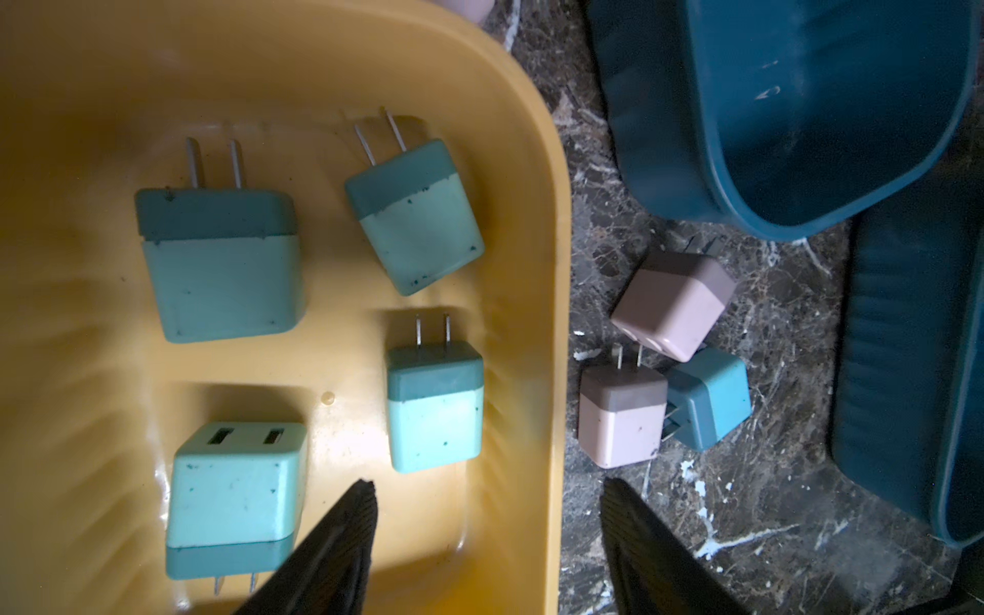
what sideways move puts the gripper in line with the blue cube plug at (x=709, y=406)? Use a full sentence.
=> To be in line with the blue cube plug at (x=709, y=406), the fingertips should slide 0.125 metres to the right.
How much should the hand move in the plane perpendicular to the gripper's axis to point right at the yellow plastic tray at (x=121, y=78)? Use a full sentence.
=> The gripper is lined up with the yellow plastic tray once it moves 0.108 metres to the left and 0.097 metres up.
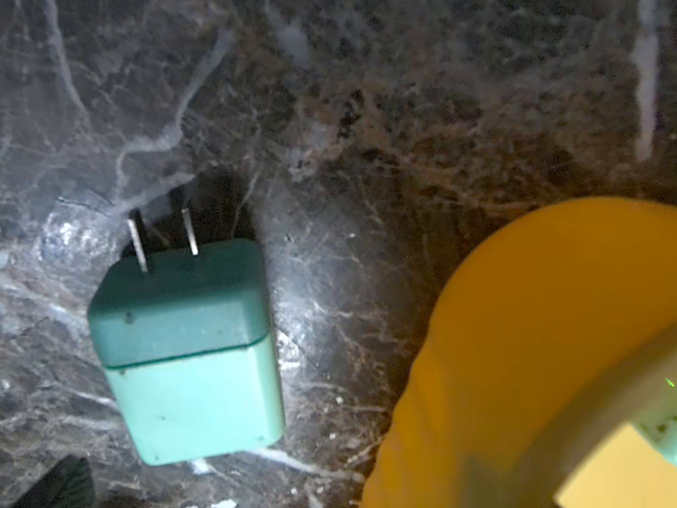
what sideways move puts the gripper in line with the mint green plug at (x=178, y=320)? Use a full sentence.
=> To be in line with the mint green plug at (x=178, y=320), the fingertips should slide 0.022 metres to the left.
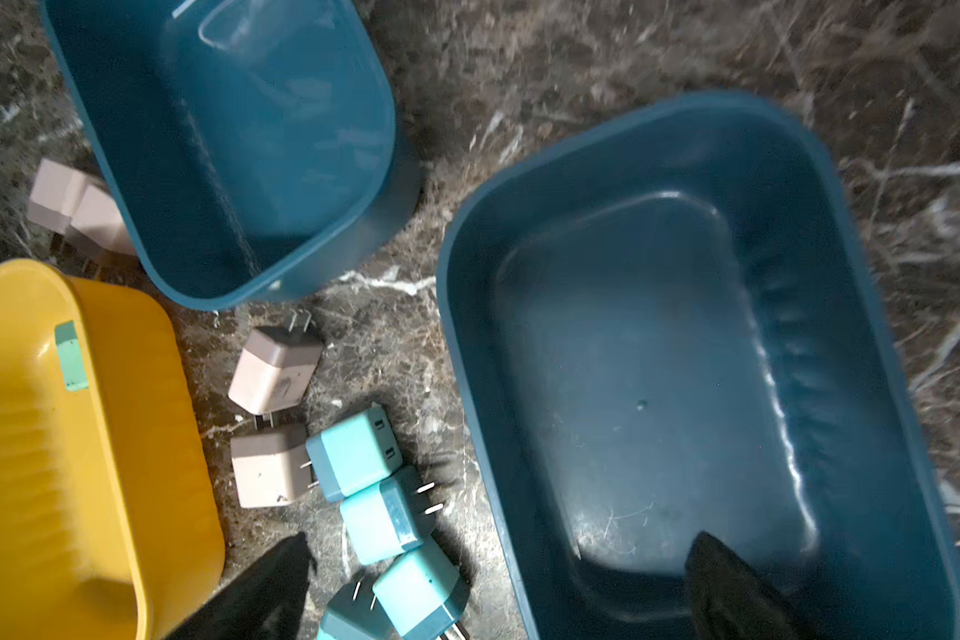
what sideways move puts the gripper in line with the yellow tray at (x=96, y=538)? Use a full sentence.
=> To be in line with the yellow tray, the fingertips should slide 0.321 metres to the left.
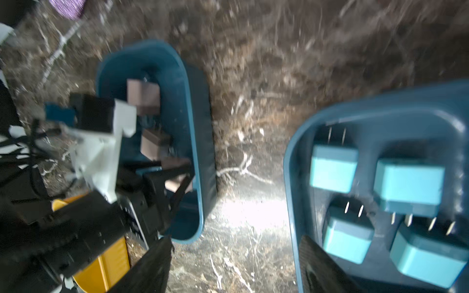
what sideways move puts the gripper in line with the blue box at (x=425, y=248)? Use a full sentence.
=> To be in line with the blue box at (x=425, y=248), the fingertips should slide 0.185 metres to the right.
